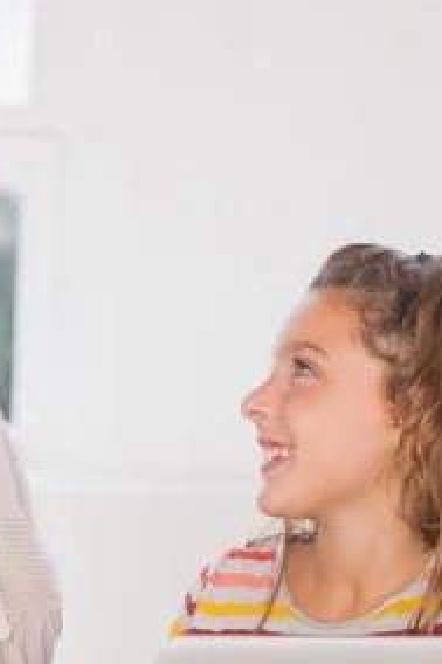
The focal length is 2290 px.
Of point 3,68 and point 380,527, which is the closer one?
point 380,527

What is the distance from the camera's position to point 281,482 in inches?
88.1

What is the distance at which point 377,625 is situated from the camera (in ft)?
7.13

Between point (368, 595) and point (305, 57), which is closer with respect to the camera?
point (368, 595)

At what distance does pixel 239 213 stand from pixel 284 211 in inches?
3.1

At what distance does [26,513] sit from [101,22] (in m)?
1.88

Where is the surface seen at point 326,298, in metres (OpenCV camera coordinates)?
(0.11, -0.03, 2.32)

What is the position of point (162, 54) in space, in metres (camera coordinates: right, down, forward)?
(-0.10, -0.48, 4.02)

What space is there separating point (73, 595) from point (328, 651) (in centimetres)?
252

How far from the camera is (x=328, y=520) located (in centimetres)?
228

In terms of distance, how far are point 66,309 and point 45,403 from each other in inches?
6.7

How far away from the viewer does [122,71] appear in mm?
4010

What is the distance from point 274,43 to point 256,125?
0.15 m

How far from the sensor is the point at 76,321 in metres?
4.02

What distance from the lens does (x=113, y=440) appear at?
4.02m

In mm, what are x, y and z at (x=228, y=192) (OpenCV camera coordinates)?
(12, -244, 4022)

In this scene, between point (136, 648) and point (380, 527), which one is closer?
point (380, 527)

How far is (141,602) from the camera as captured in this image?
3.94m

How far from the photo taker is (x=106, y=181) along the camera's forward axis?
4003mm

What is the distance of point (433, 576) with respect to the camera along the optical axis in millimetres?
2166

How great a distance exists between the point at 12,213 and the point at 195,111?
14.7 inches
